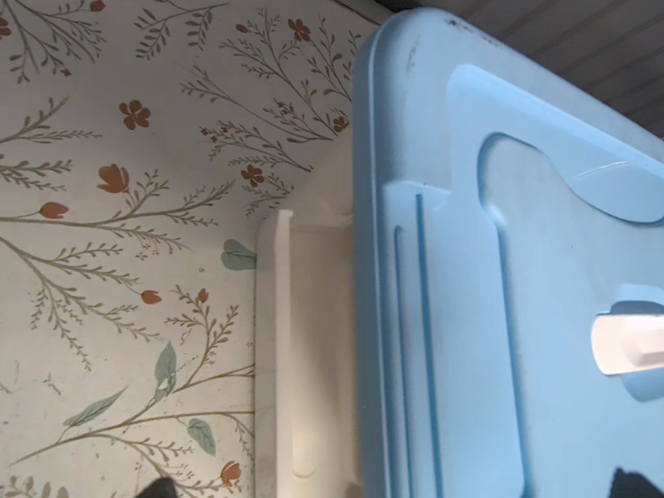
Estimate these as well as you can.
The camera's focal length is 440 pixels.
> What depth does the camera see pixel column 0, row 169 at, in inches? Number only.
9.5
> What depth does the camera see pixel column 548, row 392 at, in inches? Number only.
5.9
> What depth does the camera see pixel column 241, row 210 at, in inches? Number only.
11.8
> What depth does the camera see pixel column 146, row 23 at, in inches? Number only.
11.5
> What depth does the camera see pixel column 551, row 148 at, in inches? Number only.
7.3
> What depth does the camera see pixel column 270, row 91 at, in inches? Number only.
13.0
